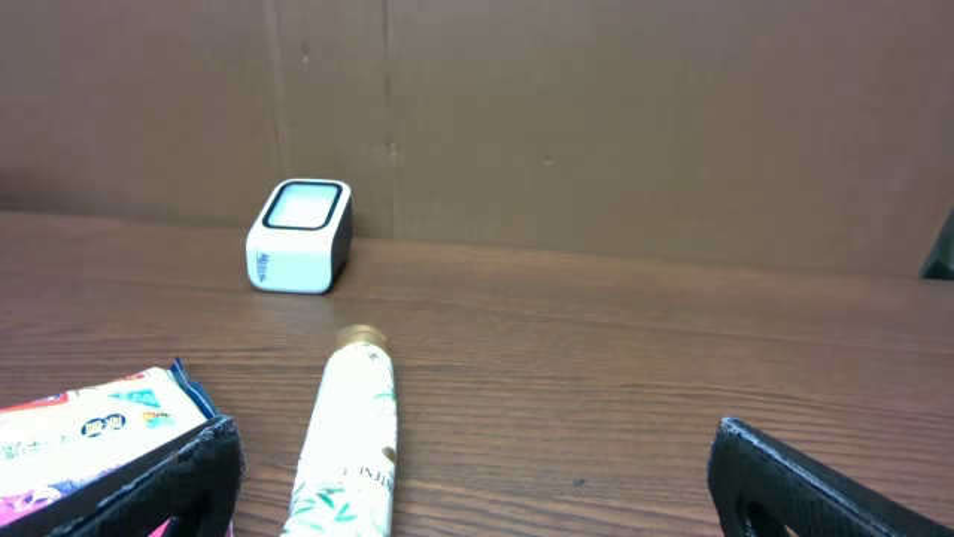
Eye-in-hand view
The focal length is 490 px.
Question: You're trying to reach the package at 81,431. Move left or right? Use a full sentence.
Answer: For alignment with the package at 81,431, the direction of travel is left.

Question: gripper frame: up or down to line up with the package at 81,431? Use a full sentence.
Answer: For pointing at the package at 81,431, the required vertical shift in gripper coordinates is down.

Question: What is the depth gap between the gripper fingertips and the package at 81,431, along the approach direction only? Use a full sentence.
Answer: In the pointing direction, the distance still to close between the jaws and the package at 81,431 is 12.6 centimeters.

